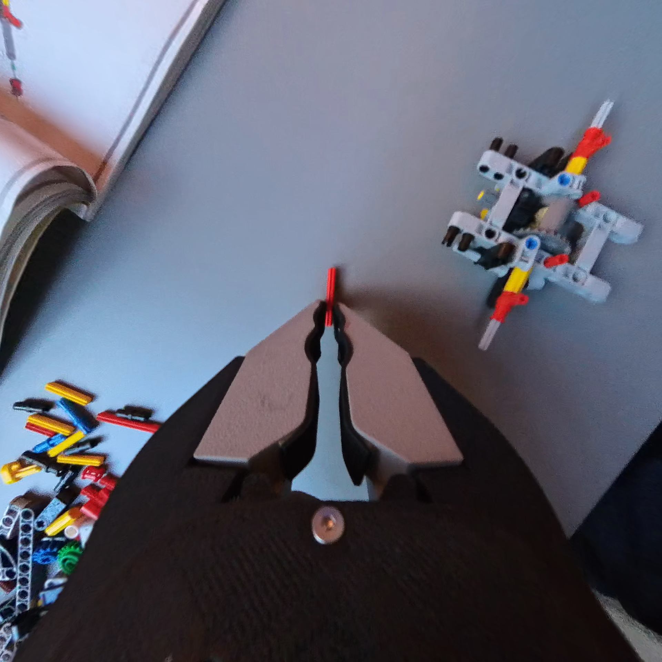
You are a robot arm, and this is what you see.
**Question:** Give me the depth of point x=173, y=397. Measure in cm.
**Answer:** 15.8 cm

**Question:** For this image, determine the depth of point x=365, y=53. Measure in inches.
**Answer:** 5.6 in

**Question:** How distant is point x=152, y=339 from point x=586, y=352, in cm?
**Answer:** 24.7 cm

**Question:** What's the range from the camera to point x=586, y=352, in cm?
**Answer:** 16.1 cm

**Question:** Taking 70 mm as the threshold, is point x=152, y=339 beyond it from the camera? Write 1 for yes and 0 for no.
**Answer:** 1

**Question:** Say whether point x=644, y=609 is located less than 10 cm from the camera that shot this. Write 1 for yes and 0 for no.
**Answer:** 0

